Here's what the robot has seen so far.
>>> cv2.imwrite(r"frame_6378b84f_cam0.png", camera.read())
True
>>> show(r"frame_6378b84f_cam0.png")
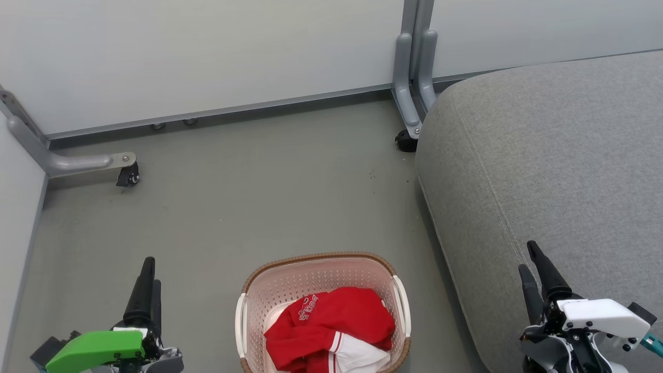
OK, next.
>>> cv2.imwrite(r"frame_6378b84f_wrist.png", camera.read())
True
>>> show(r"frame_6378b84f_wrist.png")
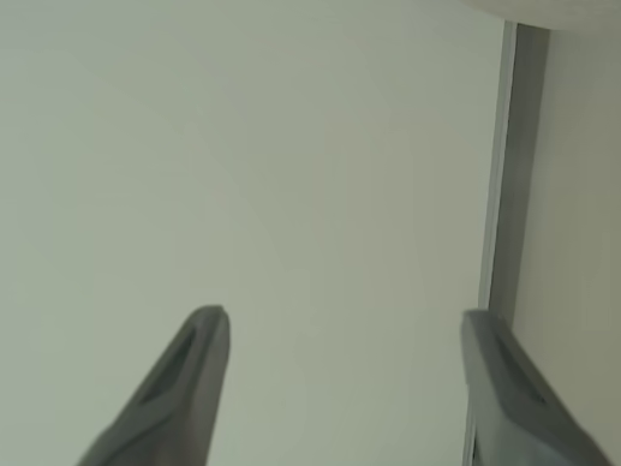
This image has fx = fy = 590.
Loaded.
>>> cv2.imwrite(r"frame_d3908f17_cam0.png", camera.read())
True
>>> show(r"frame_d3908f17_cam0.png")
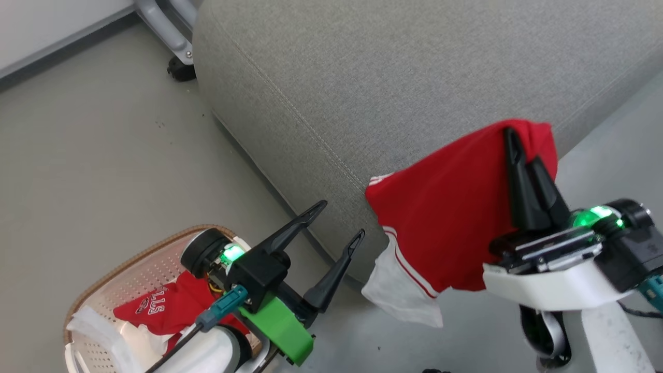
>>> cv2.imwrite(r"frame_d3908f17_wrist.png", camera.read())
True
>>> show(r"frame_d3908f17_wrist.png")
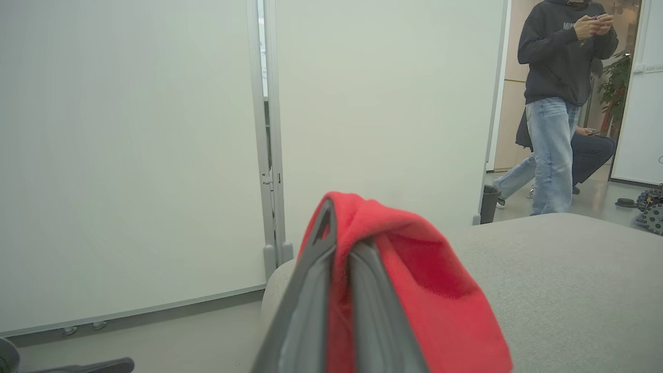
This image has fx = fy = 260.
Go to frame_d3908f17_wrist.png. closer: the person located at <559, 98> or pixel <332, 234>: Pixel <332, 234>.
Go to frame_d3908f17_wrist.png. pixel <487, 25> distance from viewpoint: 41.2 in.
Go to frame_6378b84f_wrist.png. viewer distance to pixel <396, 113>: 33.5 in.
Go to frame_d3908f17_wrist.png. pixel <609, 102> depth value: 105.6 in.
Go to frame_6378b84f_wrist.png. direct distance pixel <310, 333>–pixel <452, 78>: 17.5 in.
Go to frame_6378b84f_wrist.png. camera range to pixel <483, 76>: 33.4 in.
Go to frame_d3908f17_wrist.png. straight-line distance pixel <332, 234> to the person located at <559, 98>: 72.2 in.
